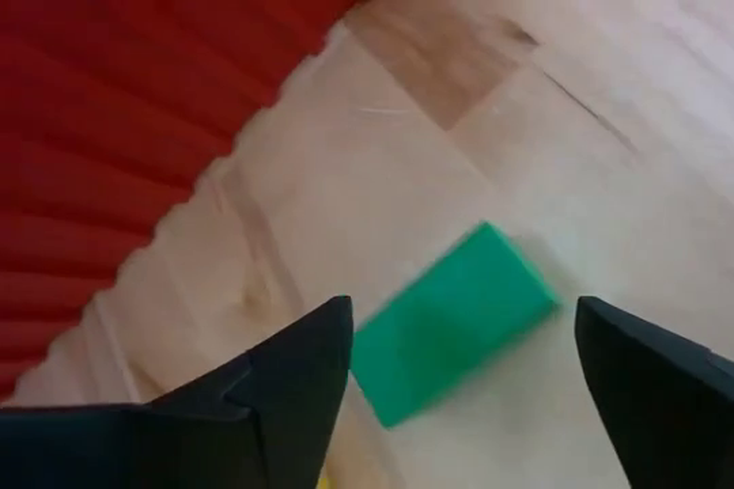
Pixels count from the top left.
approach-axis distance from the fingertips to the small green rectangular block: 1.5cm
